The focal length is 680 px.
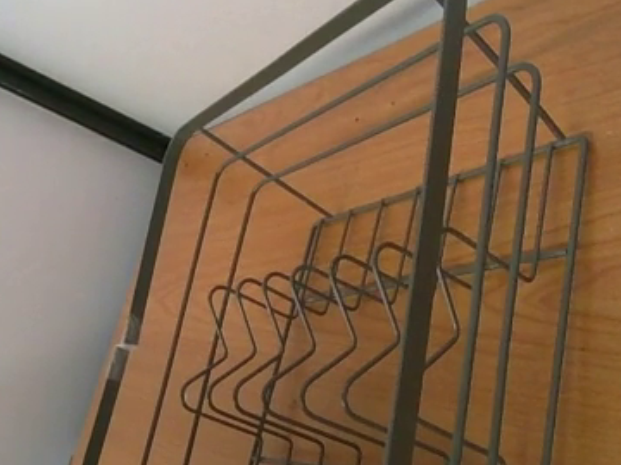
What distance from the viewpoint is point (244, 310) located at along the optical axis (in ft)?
1.757

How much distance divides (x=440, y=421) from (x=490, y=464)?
0.185ft

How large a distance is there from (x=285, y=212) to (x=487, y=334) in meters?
0.243

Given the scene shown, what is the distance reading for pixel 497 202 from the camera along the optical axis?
0.369 m

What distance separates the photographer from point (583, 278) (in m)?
0.311

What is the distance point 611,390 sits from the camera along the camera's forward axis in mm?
279

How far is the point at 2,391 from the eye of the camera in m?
0.740

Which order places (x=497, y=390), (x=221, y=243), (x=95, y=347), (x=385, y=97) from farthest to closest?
(x=95, y=347) > (x=221, y=243) > (x=385, y=97) > (x=497, y=390)

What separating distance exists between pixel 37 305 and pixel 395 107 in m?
0.511

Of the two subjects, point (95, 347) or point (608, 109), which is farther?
point (95, 347)

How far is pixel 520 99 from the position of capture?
0.387 meters

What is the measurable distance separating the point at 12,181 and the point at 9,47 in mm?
152

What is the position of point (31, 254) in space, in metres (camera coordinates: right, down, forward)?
(-0.332, 0.025, 0.773)

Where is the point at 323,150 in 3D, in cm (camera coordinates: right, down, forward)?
(0.9, -6.3, 53.7)

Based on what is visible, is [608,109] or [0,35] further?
[0,35]

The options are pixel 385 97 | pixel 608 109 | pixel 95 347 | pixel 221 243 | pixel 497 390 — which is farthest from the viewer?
pixel 95 347

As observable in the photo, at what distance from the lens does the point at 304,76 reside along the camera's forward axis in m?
0.610

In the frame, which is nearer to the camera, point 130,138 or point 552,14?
point 552,14

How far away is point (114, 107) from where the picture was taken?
0.810 m

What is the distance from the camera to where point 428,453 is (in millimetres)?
336

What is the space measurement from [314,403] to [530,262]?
6.41 inches

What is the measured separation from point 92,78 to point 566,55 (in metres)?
0.539

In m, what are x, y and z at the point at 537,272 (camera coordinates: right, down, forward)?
(0.106, 0.020, 0.332)
